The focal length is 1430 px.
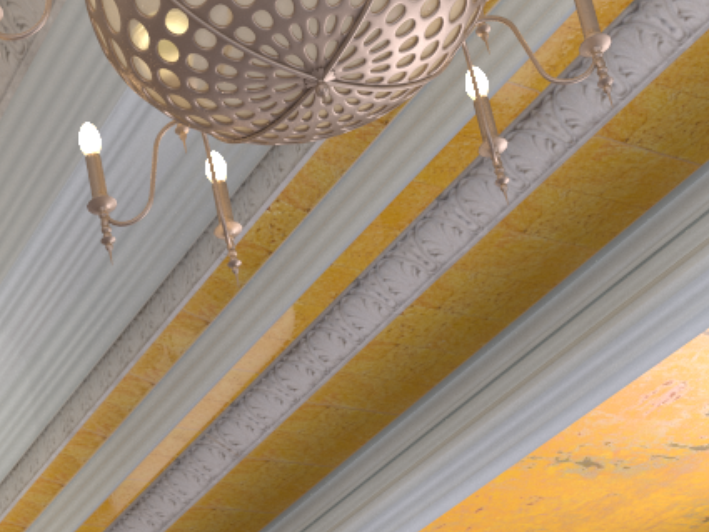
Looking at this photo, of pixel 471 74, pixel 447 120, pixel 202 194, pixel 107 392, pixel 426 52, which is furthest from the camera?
pixel 107 392

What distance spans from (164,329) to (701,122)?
198 centimetres

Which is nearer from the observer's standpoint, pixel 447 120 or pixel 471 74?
pixel 471 74

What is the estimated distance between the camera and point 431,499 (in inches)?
200

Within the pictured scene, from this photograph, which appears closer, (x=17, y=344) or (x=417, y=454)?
(x=417, y=454)

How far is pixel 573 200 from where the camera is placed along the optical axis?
4.66 metres

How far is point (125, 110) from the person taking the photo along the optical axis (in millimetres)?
4886

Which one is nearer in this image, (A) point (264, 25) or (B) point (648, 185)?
(A) point (264, 25)

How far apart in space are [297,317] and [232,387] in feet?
1.55

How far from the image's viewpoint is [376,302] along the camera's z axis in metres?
4.98

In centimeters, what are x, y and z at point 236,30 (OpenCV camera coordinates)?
(-19, -34, 238)

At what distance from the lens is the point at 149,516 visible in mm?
6041

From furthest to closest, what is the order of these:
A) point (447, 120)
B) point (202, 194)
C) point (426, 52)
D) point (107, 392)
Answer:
point (107, 392) > point (202, 194) > point (447, 120) > point (426, 52)

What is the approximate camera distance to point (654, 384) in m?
4.55

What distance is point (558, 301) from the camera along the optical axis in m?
5.11

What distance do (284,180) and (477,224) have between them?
63 cm

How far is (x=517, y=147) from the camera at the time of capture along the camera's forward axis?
14.7 ft

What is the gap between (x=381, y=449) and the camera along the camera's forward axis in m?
5.76

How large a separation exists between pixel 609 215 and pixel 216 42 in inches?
102

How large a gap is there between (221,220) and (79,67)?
2.24m

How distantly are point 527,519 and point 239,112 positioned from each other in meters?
3.11

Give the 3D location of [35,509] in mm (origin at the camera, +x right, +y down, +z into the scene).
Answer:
(-1421, 1042, 6325)

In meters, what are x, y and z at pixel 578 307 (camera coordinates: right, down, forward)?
(0.73, 0.15, 4.93)
